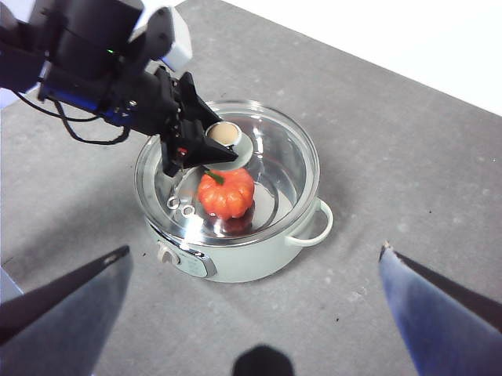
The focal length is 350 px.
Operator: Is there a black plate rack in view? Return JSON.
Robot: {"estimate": false}
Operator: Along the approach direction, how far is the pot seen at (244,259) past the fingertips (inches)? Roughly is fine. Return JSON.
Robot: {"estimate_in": 10}
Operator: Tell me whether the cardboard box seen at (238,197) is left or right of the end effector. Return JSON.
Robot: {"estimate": null}
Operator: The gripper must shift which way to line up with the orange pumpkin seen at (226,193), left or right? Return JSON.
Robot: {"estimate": "left"}
